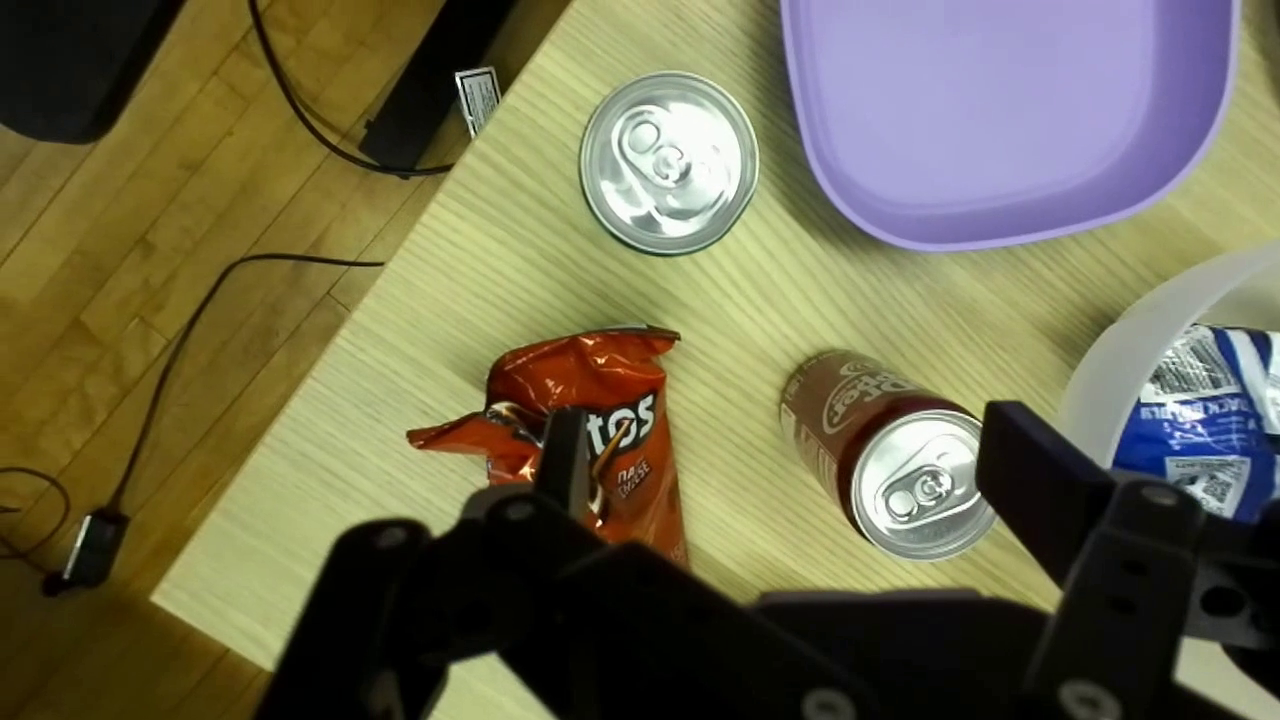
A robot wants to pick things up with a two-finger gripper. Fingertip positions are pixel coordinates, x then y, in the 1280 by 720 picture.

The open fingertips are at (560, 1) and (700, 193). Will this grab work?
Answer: No

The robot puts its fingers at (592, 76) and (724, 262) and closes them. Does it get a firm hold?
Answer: Yes

